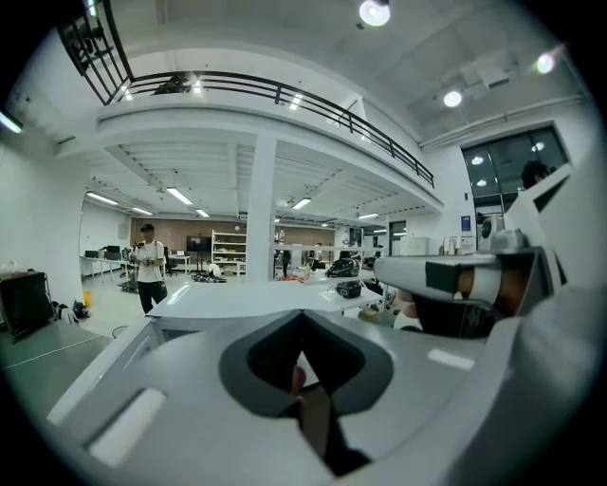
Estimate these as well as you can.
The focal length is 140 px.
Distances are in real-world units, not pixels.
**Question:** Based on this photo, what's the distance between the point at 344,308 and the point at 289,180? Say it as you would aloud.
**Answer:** two hundred fifty-three centimetres

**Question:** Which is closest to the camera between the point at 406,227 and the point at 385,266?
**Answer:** the point at 385,266

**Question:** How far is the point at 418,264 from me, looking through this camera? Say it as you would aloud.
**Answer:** nine centimetres

